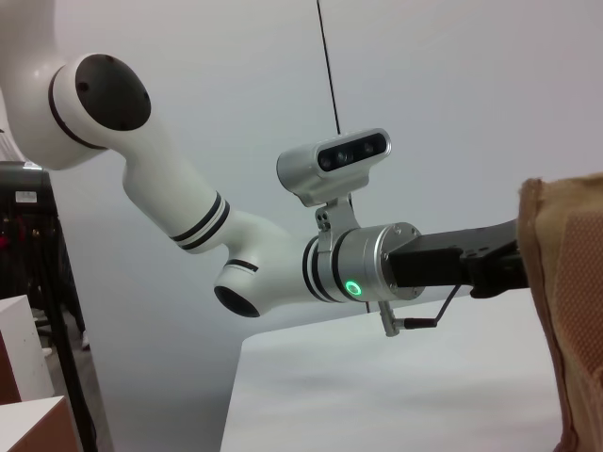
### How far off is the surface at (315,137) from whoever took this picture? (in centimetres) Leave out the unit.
81.2

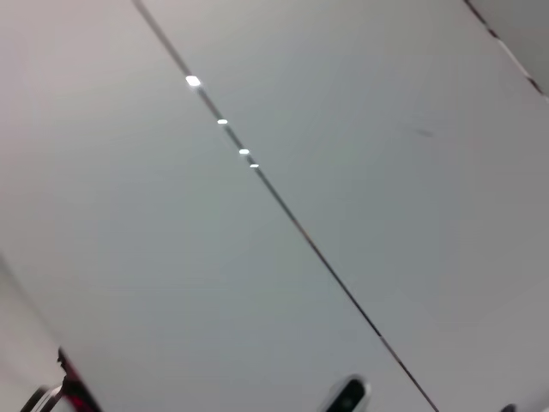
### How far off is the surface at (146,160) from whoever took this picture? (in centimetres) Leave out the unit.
82.6

